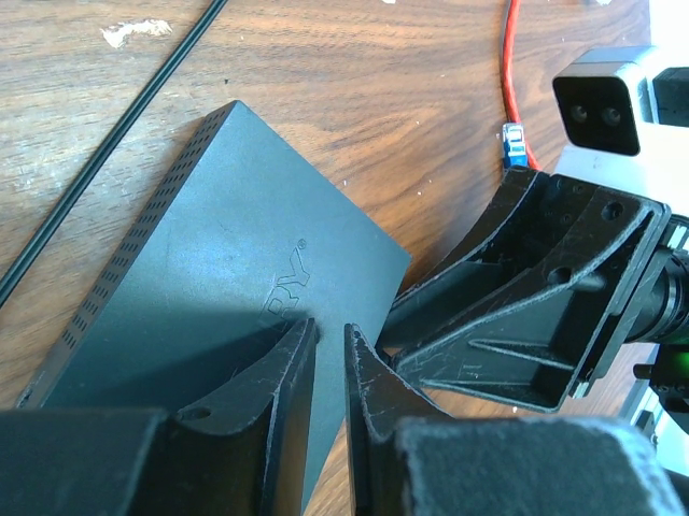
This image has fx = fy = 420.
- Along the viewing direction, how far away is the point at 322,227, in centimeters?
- 15.4cm
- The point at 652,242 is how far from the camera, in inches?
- 6.6in
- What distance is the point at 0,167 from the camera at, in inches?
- 4.5in
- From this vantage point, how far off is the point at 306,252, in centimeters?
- 14.9cm
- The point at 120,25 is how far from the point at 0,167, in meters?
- 0.056m
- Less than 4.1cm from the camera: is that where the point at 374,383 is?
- no
